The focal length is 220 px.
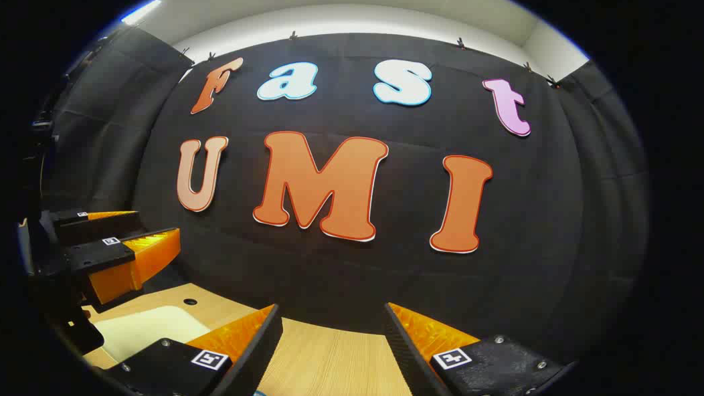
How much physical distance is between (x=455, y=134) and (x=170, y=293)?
3.666 feet

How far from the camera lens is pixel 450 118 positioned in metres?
0.543

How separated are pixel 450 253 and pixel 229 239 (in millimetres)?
656

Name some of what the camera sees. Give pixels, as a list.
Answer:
- suitcase (147, 326)

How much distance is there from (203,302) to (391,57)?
3.864 feet

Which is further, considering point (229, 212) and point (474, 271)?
point (229, 212)

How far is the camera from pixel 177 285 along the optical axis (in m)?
0.567

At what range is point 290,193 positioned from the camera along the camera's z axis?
56.2cm

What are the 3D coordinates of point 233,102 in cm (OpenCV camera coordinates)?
(-42.9, -42.1, 64.0)

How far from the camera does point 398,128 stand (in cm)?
55.6

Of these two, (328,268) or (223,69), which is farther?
(223,69)

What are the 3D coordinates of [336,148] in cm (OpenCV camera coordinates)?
(-3.8, -15.2, 56.4)

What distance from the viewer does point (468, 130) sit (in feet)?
1.752

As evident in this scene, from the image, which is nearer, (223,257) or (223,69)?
(223,257)

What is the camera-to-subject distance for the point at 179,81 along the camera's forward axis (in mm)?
718

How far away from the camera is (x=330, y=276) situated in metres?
0.550

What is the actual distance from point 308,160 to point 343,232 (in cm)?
23.5

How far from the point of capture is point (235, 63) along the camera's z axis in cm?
67.3
